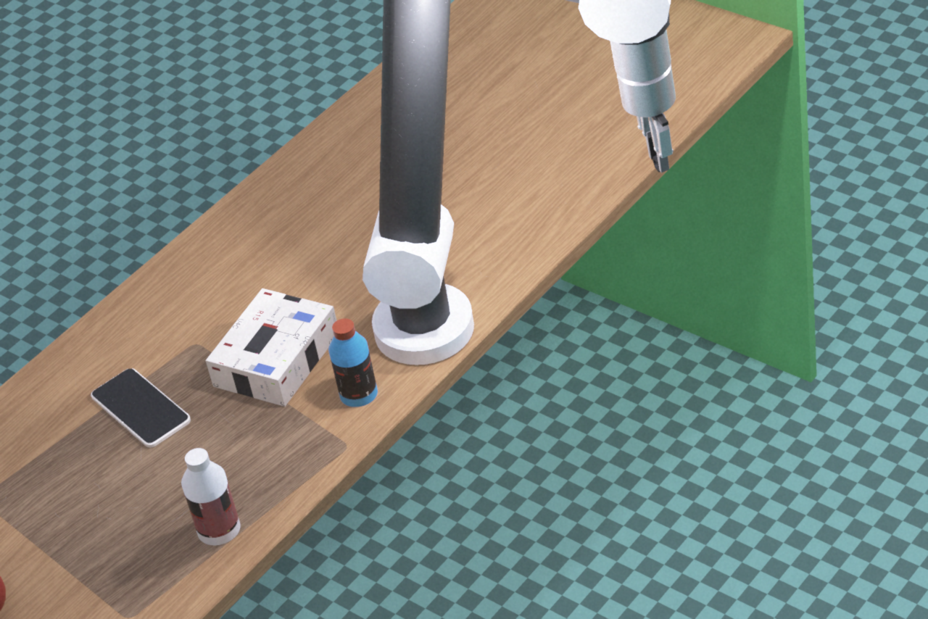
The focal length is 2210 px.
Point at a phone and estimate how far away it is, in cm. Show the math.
Position in the image: (141, 407)
Edge pixels: (123, 426), (157, 388)
Size in the image = √((157 - 123)² + (426 - 388)²) = 51 px
Actual size ≈ 7.6 cm
Distance from the camera = focal length × actual size / size in the image = 2210 × 7.6 / 51 = 329.3 cm
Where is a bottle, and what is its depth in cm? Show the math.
Position in the image: (209, 499)
Edge pixels: (187, 503), (229, 489)
Size in the image = √((229 - 187)² + (503 - 489)²) = 44 px
Actual size ≈ 5.7 cm
Distance from the camera = focal length × actual size / size in the image = 2210 × 5.7 / 44 = 286.3 cm
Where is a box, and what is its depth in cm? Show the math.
Position in the image: (272, 347)
Edge pixels: (238, 393), (306, 300)
Size in the image = √((306 - 238)² + (393 - 300)²) = 115 px
Actual size ≈ 16.9 cm
Distance from the camera = focal length × actual size / size in the image = 2210 × 16.9 / 115 = 324.8 cm
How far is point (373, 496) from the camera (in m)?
4.044
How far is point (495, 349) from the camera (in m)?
4.288
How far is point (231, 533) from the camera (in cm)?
291.4
